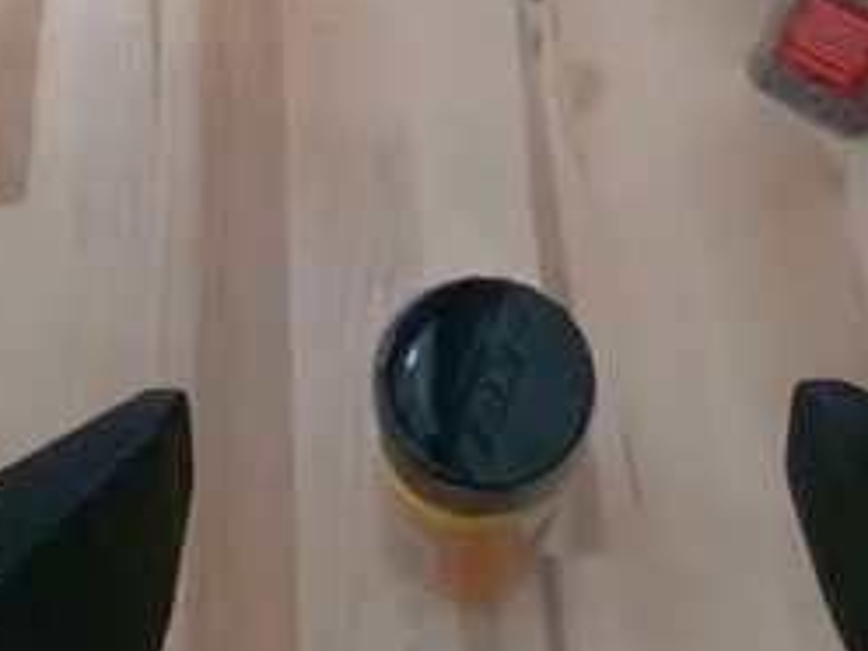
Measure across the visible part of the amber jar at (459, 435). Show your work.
Physical size ≈ 3.9 cm
Edges: (383, 435), (582, 435)
Size in the image = 582 − 383 = 199 px
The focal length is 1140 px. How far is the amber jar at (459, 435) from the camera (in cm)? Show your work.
Distance = focal length × physical size / size in the image = 1140 × 3.9 / 199 = 22.3 cm
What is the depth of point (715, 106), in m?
0.383
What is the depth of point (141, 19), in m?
0.410
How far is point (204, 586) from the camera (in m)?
0.317
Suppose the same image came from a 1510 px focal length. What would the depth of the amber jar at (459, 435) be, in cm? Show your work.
Distance = focal length × physical size / size in the image = 1510 × 3.9 / 199 = 29.6 cm
